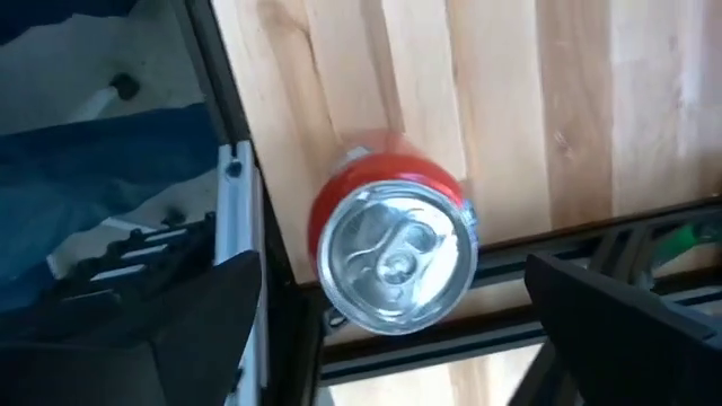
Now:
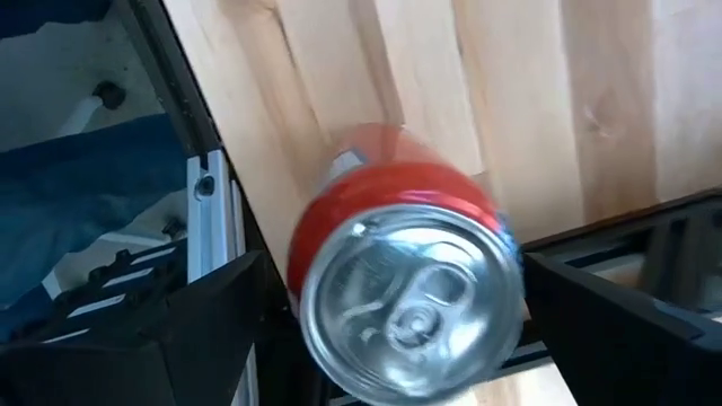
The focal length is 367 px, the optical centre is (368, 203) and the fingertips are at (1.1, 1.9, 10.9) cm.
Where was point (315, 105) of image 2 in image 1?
[331, 111]
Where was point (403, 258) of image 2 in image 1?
[392, 217]
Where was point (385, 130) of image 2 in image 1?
[388, 133]
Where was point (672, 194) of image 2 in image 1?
[626, 210]
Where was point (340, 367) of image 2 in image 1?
[341, 299]
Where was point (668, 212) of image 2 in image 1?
[619, 224]
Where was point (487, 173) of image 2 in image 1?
[471, 180]
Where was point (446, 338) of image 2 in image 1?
[419, 279]
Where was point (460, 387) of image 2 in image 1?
[429, 322]
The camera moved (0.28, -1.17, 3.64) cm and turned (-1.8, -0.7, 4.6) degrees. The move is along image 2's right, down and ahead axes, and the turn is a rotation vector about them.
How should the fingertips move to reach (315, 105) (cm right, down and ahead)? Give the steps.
In image 1: (331, 111)
Lens distortion: small, but there's too little parallax to triangulate reliably
Depth ≈ 18.8 cm
Right of the camera = (x - centre x) × depth / focal length = (315 - 368) × 18.8 / 367 = -2.7 cm
Down from the camera = (y - centre y) × depth / focal length = (105 - 203) × 18.8 / 367 = -5.0 cm
Offset = (right, down, depth) - fingertips = (-2.7, -5.0, 18.8) - (1.1, 1.9, 10.9) = (-3.8, -6.9, 7.9) cm
Between the fingers? no
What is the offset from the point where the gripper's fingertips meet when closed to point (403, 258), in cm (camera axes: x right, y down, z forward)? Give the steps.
In image 1: (392, 217)
Lens distortion: small
With the camera's turn undone = (392, 217) rotated by (1.8, 0.7, -4.6) degrees = (397, 203)
Parallax in y = 203 - 258 = -55 px
Pixels from centre = 203 - 203 = 0 px
Depth = (focal length × move down - pixels from centre × move ahead) / parallax = (367 × (-1.17) - 0 × 3.64) / (-55) = (-429.39 - 0) / (-55) = -429.39 / (-55) = 7.8 cm
Right of the camera = (x - centre x) × depth / focal length = (403 - 368) × 7.8 / 367 = 0.7 cm
Down from the camera = (y - centre y) × depth / focal length = (258 - 203) × 7.8 / 367 = 1.2 cm
Offset = (right, down, depth) - fingertips = (0.7, 1.2, 7.8) - (1.1, 1.9, 10.9) = (-0.4, -0.7, -3.1) cm
Between the fingers? maybe
